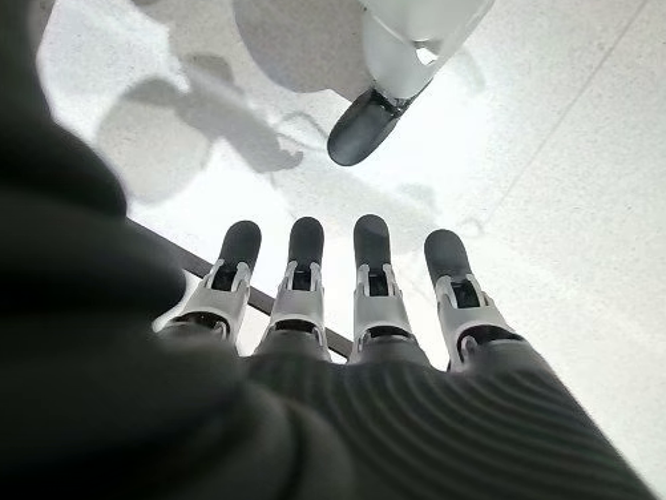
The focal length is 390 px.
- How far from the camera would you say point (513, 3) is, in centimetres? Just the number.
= 52.3
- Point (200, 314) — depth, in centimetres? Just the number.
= 10.1
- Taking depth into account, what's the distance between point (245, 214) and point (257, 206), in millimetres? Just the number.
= 22
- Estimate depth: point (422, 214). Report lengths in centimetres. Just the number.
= 59.0
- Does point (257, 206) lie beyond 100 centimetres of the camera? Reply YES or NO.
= NO
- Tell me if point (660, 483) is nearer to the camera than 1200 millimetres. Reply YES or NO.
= YES
